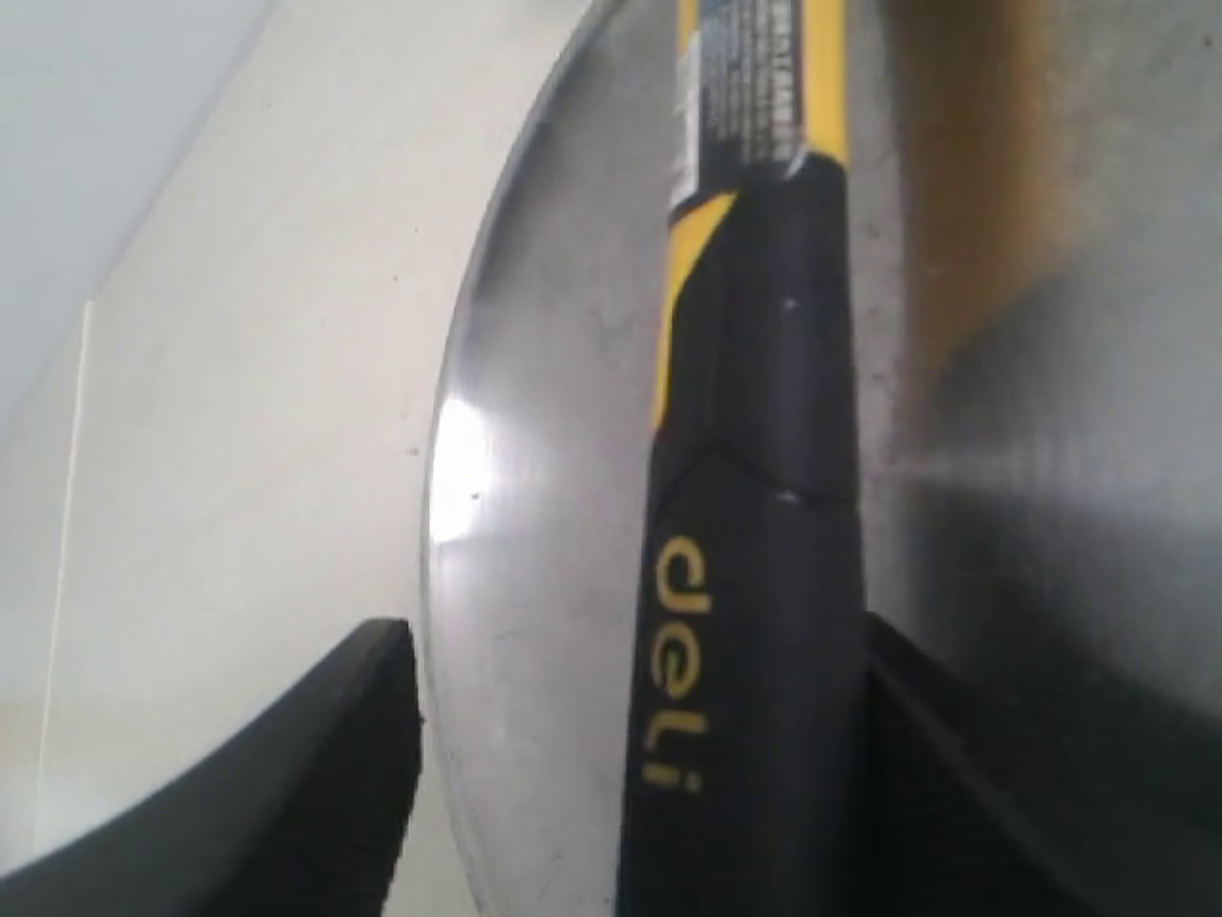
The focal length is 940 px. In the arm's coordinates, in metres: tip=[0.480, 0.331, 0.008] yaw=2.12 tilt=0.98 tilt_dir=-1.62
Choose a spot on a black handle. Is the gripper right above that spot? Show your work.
Black handle: at (755, 574)
Spot straight below the gripper: (769, 671)
Gap right in the picture ≈ 0.030 m
Gap up in the picture ≈ 0.015 m
Picture right, in the arm's axes = (cos(yaw), sin(yaw)) = (cos(2.12), sin(2.12)) = (-0.522, 0.853)
Picture up, in the arm's axes = (-sin(yaw), cos(yaw)) = (-0.853, -0.522)
Move = gap right × picture right + gap up × picture up = 0.030 × (-0.522, 0.853) + 0.015 × (-0.853, -0.522) = (-0.028, 0.018) m
Goal = tip + move = (0.480, 0.331) + (-0.028, 0.018) = (0.452, 0.349) m
Distance to move = √((-0.028)² + 0.018²) = 0.033 m
Lined up (within 0.02 m)? 0.033 ≥ 0.02, so no
